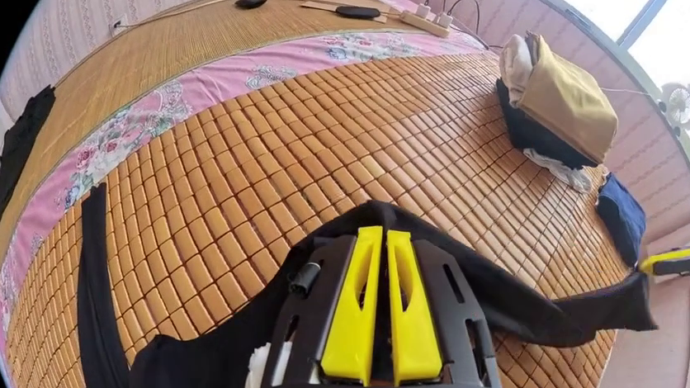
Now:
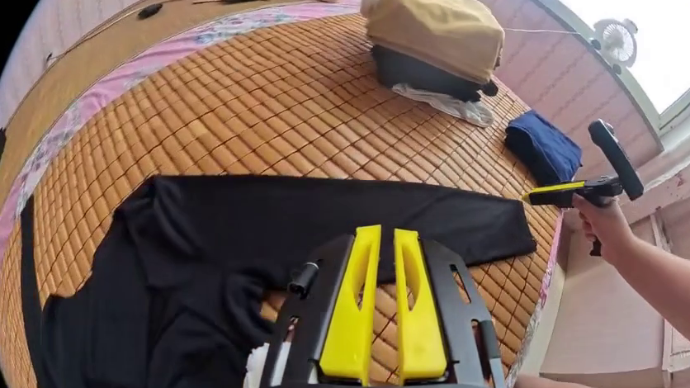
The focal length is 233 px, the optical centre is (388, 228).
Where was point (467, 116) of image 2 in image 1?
[574, 184]
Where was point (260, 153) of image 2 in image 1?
[443, 207]
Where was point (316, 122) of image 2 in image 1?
[479, 182]
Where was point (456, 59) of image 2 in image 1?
[584, 140]
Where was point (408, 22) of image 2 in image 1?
[554, 100]
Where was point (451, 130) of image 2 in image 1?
[564, 197]
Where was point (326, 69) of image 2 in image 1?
[470, 122]
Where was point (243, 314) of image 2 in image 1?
hidden
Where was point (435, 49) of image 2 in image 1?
[570, 129]
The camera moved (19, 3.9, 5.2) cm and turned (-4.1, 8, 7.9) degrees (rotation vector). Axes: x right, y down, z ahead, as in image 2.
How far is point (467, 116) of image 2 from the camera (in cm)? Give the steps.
Match in image 1: (574, 184)
Lens distortion: too large to triangulate
Depth by eye ≈ 43.1 cm
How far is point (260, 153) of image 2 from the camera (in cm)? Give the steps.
Match in image 1: (443, 207)
Lens distortion: too large to triangulate
Depth by eye ≈ 26.4 cm
